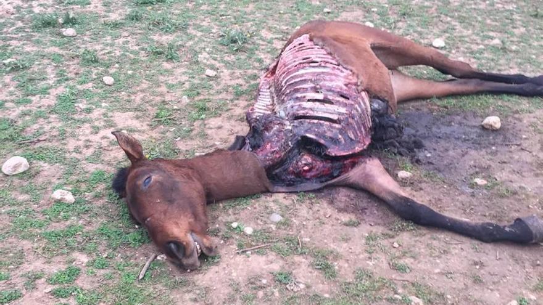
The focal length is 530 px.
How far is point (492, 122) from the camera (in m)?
4.832
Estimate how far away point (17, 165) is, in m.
4.027
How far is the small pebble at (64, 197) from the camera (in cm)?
375.2
